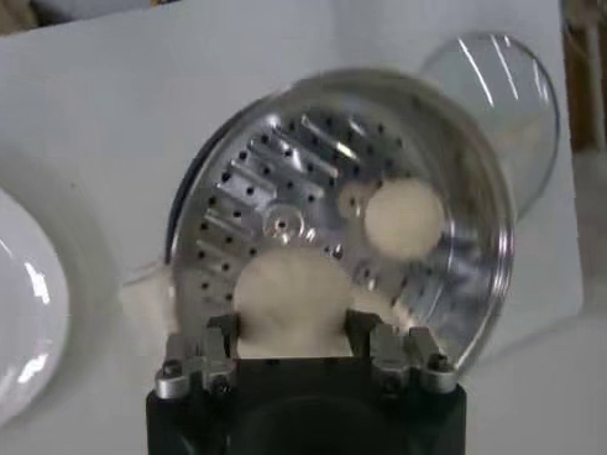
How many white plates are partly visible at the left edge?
One
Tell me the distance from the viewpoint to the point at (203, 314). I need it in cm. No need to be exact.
36 cm
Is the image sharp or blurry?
Somewhat blurry
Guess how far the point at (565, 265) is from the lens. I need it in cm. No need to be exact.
72 cm
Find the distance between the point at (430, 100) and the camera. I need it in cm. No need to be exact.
33 cm
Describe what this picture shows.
A black gripper reaches over a shiny metal steamer with holes in its base and pale round bun-like items in it, on a white table with a clear lid and part of a white plate nearby.
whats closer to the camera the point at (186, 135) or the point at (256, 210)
the point at (256, 210)
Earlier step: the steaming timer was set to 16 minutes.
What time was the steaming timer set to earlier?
The steaming timer was set to 16 minutes.
